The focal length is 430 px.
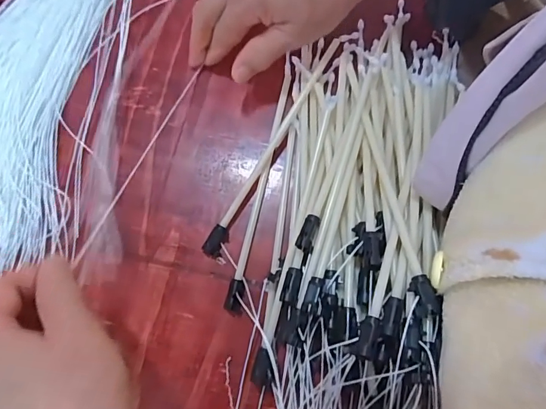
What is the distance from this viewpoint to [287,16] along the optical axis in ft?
0.99

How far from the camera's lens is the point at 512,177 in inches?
8.26

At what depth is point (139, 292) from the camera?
335 mm

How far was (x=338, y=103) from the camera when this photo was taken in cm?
33.7

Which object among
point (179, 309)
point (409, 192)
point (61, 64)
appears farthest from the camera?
point (61, 64)

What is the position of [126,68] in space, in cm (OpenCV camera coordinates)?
(-12.9, -11.9, 37.3)

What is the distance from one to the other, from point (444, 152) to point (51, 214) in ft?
0.97

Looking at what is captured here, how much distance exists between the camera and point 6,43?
14.34 inches

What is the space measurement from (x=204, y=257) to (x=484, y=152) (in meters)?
0.21

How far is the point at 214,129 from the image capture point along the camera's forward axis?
1.199ft

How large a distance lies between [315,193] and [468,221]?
0.12m

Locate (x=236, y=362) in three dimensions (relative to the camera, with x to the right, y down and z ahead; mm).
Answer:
(-27, 117, 316)

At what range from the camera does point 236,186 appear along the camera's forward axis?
13.70 inches

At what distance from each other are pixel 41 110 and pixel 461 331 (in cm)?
35.8

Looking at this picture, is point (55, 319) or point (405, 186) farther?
point (405, 186)

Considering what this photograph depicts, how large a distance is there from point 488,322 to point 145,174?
26.8cm

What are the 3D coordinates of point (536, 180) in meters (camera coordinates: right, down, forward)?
(0.124, -0.011, 0.200)

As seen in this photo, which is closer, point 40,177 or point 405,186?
point 405,186

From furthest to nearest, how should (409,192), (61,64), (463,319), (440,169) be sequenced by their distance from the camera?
(61,64)
(409,192)
(440,169)
(463,319)

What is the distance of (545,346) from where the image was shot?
0.16 meters

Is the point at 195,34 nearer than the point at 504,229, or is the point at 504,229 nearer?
the point at 504,229

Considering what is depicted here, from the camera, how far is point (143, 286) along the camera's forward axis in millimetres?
336

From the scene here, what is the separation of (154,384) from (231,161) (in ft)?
0.61
